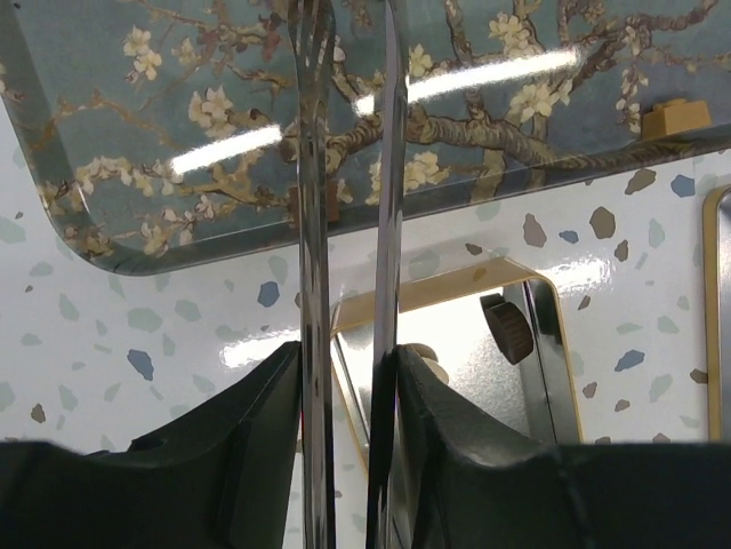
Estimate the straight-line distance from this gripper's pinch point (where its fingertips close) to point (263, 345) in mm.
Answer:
131

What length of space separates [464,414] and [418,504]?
0.02m

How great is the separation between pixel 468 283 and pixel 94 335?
219mm

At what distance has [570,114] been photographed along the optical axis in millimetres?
237

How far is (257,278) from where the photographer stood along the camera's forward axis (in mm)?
256

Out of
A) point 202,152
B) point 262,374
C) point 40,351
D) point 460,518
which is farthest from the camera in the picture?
point 40,351

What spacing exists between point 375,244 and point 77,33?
0.609 feet

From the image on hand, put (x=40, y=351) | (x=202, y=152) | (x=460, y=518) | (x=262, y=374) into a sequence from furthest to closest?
(x=40, y=351) → (x=202, y=152) → (x=262, y=374) → (x=460, y=518)

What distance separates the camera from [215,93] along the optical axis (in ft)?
0.75

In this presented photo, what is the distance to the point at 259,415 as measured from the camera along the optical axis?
8.7 cm

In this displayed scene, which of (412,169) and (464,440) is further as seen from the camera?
(412,169)

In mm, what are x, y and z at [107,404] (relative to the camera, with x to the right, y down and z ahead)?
(-162, 77, 270)

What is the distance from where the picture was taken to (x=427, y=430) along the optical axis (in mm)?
79

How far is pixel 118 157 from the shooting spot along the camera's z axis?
9.29 inches

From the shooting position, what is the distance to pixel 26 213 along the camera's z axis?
0.24 metres

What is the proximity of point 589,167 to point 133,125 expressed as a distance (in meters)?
0.24

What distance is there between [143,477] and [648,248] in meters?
0.29

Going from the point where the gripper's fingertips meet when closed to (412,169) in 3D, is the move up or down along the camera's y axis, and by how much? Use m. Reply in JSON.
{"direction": "up", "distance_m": 0.083}

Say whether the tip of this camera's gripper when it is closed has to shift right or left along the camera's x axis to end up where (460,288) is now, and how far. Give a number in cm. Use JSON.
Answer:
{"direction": "right", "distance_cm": 5.3}

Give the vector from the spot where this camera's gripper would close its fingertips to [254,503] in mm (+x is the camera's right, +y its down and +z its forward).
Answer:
(-14, 18, -65)

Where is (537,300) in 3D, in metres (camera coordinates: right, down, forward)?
(0.091, 0.012, 0.247)

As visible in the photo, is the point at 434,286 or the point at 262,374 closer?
the point at 262,374

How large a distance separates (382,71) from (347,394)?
0.601 ft

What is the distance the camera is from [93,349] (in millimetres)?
263

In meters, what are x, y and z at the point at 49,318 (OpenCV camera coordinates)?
(-0.189, 0.024, 0.258)

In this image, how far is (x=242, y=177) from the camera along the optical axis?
240 millimetres

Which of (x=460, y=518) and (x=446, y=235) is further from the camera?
(x=446, y=235)
